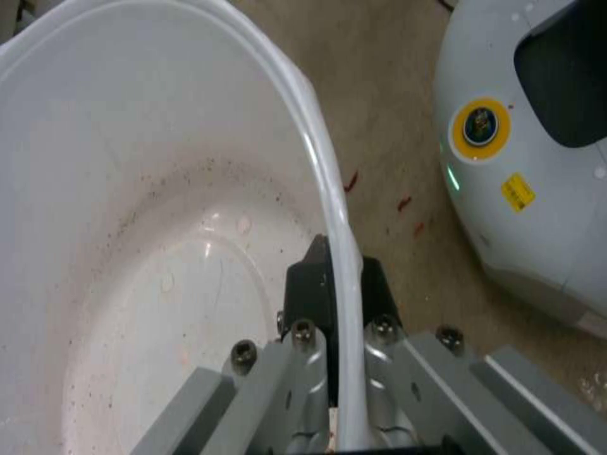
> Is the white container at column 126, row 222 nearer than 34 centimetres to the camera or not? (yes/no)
Yes.
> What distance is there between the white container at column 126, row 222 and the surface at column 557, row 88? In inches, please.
23.3 inches.
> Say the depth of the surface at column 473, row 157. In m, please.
0.515 metres.
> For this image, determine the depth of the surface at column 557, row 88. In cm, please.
47.1 centimetres.
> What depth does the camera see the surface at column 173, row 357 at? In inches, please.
7.5 inches.
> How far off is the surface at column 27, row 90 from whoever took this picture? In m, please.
0.151 metres.
